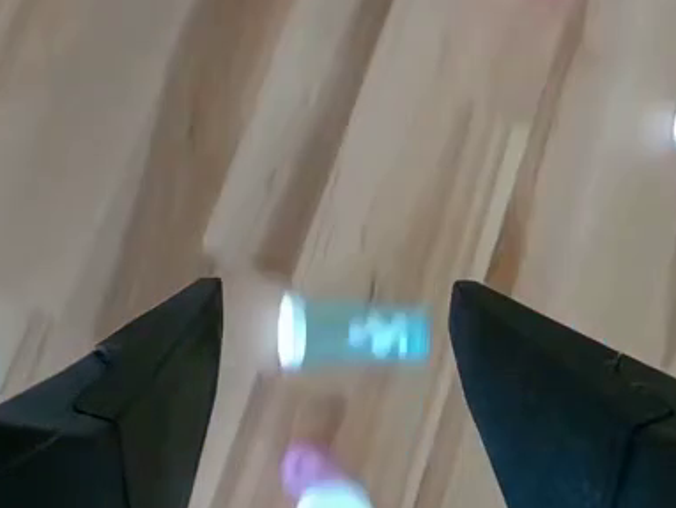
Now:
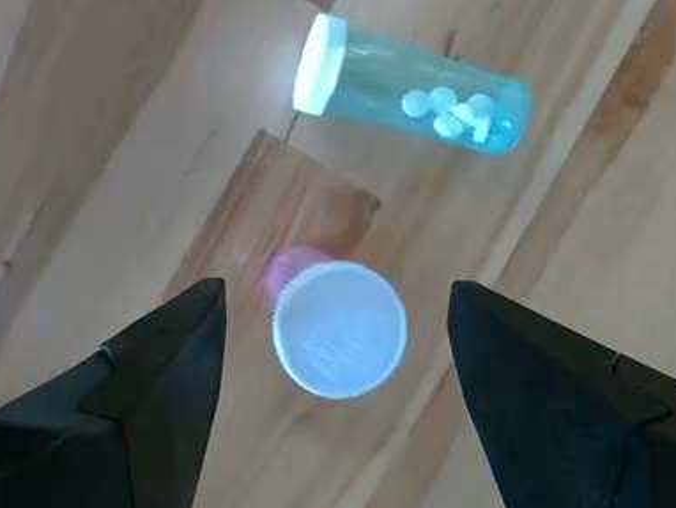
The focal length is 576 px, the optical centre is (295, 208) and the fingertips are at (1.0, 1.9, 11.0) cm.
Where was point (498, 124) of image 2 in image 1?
[413, 337]
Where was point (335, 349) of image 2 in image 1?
out of view
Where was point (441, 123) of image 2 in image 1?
[376, 348]
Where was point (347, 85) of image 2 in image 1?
[312, 336]
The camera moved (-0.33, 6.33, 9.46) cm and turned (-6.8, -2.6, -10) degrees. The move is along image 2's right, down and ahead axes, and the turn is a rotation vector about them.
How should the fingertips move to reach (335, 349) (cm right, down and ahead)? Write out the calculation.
Match in image 1: out of view, so can't triangulate
Depth ≈ 12.0 cm
Right of the camera = (x - centre x) · depth / focal length = (335 - 295) · 12.0 / 576 = 0.8 cm
Down from the camera = (y - centre y) · depth / focal length = (349 - 208) · 12.0 / 576 = 2.9 cm
From the fingertips = (right, down, depth) - fingertips = (0.8, 2.9, 12.0) - (1.0, 1.9, 11.0) = (-0.2, 1.0, 1.0) cm
If I closed now, would that point be between the fingertips? maybe
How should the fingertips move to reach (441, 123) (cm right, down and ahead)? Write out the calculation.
Match in image 1: (376, 348)
Lens distortion: small
With the camera's turn undone = (376, 348) rotated by (6.8, 2.6, 10) degrees = (381, 292)
Disparity in y = 292 - 123 = 169 px
Pixels from centre = 292 - 208 = 84 px
Depth = (focal length · move down - pixels from centre · move ahead) / disparity = (576 · 6.33 - 84 · 9.46) / 169 = (3646.08 - 794.64) / 169 = 2851.44 / 169 = 16.9 cm
Right of the camera = (x - centre x) · depth / focal length = (441 - 295) · 16.9 / 576 = 4.3 cm
Down from the camera = (y - centre y) · depth / focal length = (123 - 208) · 16.9 / 576 = -2.5 cm
From the fingertips = (right, down, depth) - fingertips = (4.3, -2.5, 16.9) - (1.0, 1.9, 11.0) = (3.3, -4.4, 5.9) cm
If I closed now, would that point be between the fingertips? no
